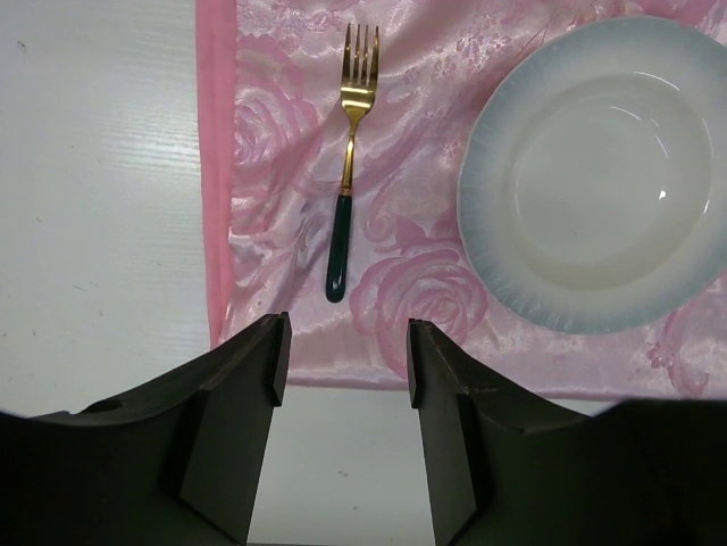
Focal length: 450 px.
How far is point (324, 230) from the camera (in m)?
0.328
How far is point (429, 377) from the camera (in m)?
0.112
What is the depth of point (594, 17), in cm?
28.4
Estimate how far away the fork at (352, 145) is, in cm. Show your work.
Real span ≈ 18.8 cm
Opposite edges: (339, 301), (363, 33)
Span in pixels = √((363 - 339)² + (301 - 33)²) = 269 px
Depth = focal length × real span / span in pixels = 450 × 18.8 / 269 = 31.4 cm
